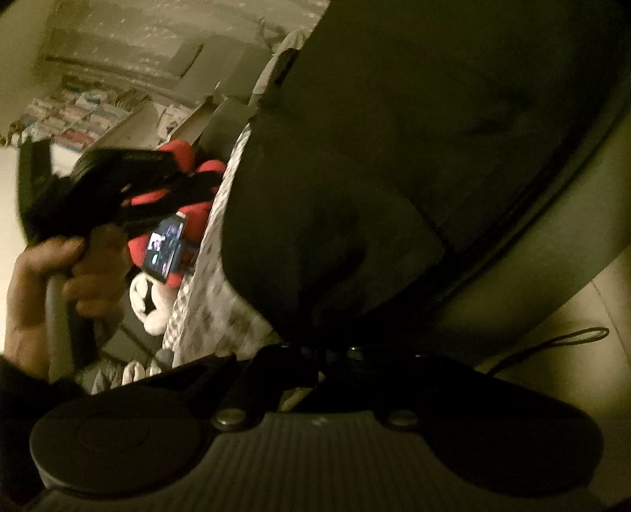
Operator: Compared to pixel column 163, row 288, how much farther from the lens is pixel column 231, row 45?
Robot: About 2.5 ft further away.
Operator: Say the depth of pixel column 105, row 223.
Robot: Its depth is about 0.6 ft.
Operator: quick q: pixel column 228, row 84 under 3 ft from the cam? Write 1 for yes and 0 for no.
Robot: 0
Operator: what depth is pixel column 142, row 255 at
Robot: Pixel column 142, row 255 sits about 2.2 ft away.
